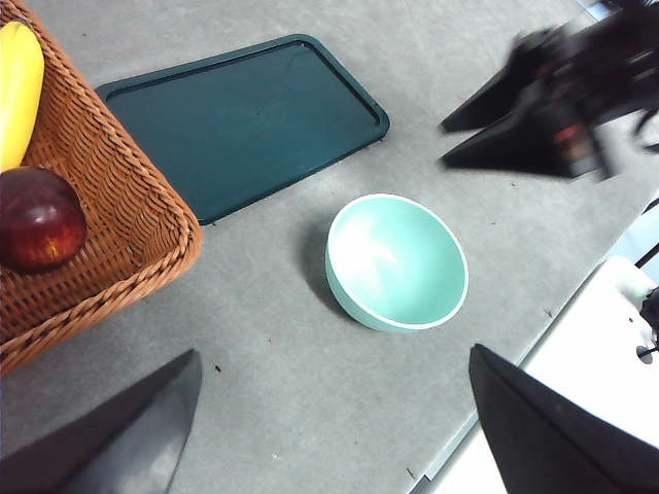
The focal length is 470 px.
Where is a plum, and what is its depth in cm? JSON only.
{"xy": [39, 217], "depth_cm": 28.1}
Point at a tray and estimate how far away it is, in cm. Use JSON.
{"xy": [241, 118], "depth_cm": 45.9}
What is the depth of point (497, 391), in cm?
10.2
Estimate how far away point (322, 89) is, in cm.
52.0
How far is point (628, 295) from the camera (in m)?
0.512
